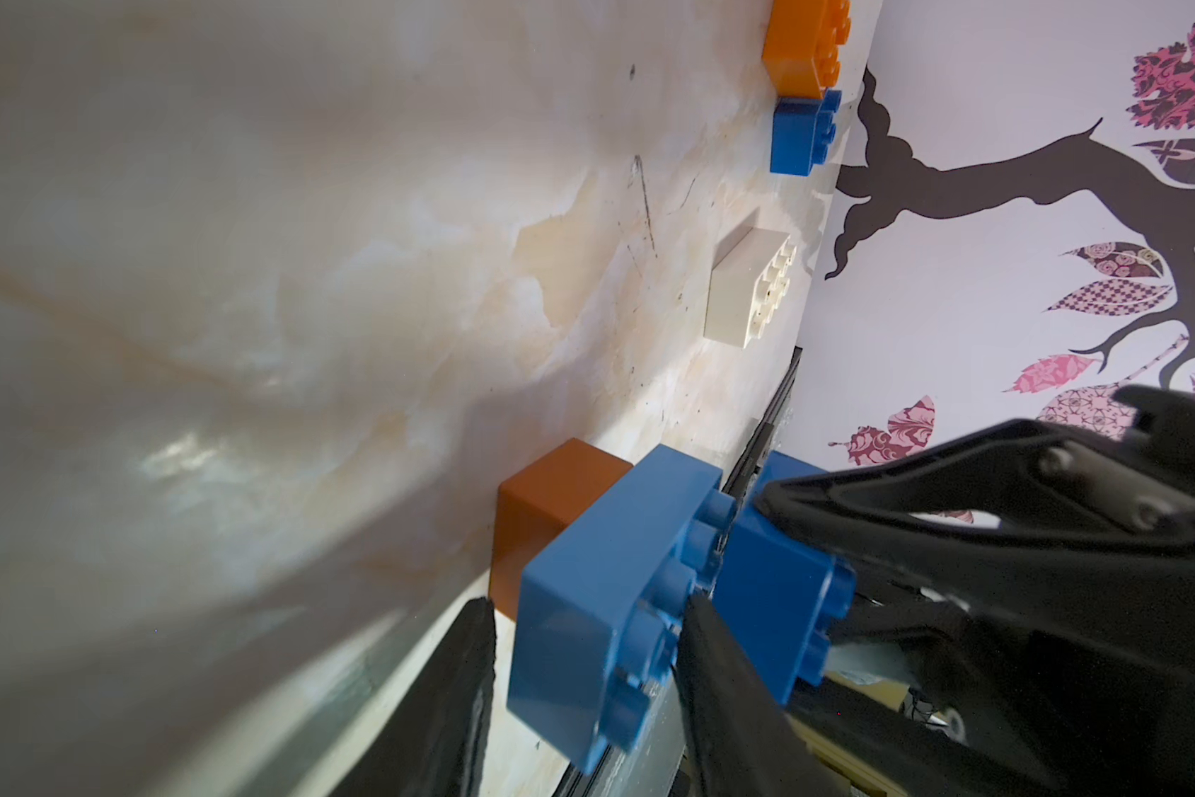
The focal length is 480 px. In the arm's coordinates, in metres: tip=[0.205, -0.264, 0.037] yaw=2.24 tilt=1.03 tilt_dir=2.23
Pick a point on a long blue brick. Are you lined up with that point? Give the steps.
Long blue brick: pixel (581, 529)
Where the gripper would land if it went straight down: (508, 584)
Offset right in the image ≈ 0.005 m
Offset up in the image ≈ 0.019 m
Image right, in the arm's axes = (cos(yaw), sin(yaw)) = (cos(2.24), sin(2.24)) = (-0.620, 0.784)
Image up, in the arm's axes = (-sin(yaw), cos(yaw)) = (-0.784, -0.620)
Move = offset right * image right + offset up * image up = 0.005 * (-0.620, 0.784) + 0.019 * (-0.784, -0.620) = (-0.018, -0.008) m
Target = tip + move = (0.205, -0.264) + (-0.018, -0.008) = (0.187, -0.272) m
Length of the move = sqrt((-0.018)^2 + (-0.008)^2) = 0.01970 m
Lined up (within 0.02 m)? 0.01970 < 0.02, so yes
